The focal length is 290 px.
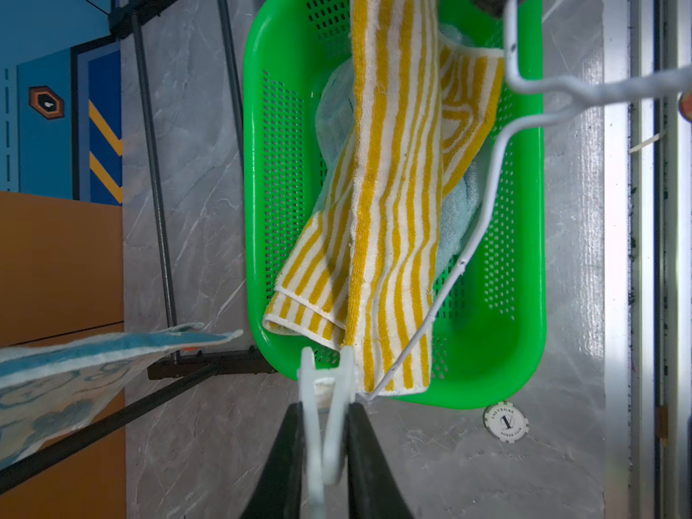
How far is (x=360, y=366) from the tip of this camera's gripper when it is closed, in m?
0.141

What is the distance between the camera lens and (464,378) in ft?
0.823

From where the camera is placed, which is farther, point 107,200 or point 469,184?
point 107,200

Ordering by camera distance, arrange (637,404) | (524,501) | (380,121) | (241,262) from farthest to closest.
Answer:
(241,262) → (524,501) → (637,404) → (380,121)

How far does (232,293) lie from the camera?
43.7cm

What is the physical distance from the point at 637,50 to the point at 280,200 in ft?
1.209

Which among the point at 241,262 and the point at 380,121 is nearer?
the point at 380,121

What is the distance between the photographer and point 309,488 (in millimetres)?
70

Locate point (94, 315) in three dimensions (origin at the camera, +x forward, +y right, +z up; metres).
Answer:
(0.476, -0.436, -0.091)

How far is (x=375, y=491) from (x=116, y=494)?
0.716 m

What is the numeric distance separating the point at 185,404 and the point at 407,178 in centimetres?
49.2

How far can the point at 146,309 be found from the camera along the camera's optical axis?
501 mm

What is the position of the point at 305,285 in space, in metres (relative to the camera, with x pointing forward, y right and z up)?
(0.290, -0.042, -0.024)

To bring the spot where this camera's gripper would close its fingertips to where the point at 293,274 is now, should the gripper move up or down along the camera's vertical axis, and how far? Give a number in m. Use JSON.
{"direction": "up", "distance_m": 0.035}

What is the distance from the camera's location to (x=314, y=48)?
0.340 meters

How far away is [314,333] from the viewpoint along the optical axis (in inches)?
10.96

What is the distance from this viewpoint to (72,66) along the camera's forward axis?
448mm

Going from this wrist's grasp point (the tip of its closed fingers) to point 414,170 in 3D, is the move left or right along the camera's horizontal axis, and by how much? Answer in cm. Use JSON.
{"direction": "right", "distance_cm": 5.8}

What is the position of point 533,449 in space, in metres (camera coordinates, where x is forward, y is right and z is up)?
(0.315, 0.190, -0.182)

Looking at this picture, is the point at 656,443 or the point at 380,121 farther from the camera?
the point at 656,443

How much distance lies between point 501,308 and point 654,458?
0.200 metres

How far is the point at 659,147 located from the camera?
0.286m

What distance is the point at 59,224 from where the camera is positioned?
431 mm

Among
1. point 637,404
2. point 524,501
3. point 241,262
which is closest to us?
point 637,404

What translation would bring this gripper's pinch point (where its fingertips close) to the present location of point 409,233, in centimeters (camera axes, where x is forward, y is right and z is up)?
(14.0, 5.6, 6.8)

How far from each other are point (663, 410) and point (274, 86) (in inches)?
19.23

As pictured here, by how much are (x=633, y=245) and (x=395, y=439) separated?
0.310 m
